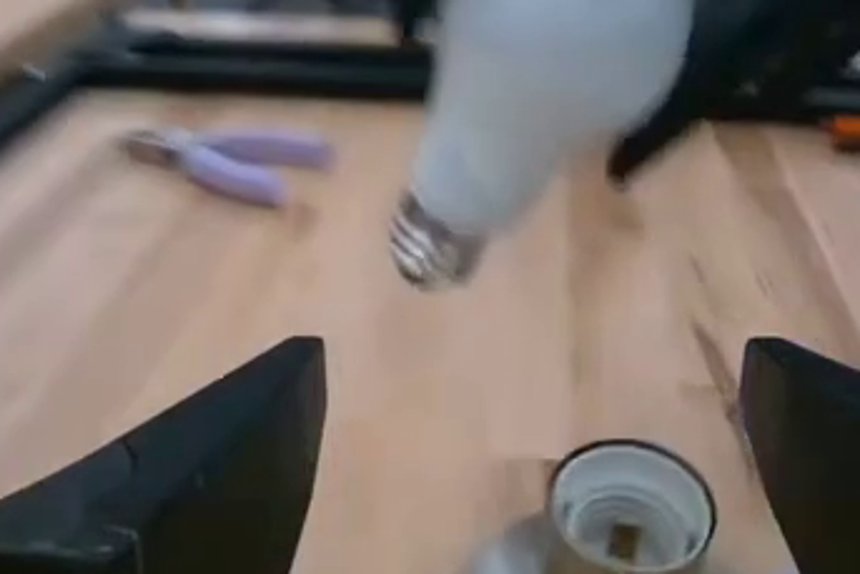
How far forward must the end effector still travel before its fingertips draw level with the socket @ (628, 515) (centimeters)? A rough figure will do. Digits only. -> 7
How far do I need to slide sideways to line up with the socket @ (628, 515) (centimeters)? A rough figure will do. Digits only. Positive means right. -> +3
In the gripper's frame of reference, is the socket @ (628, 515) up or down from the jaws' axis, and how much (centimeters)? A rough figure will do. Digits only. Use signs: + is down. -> +8
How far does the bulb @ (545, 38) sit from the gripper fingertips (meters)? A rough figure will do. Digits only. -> 0.09
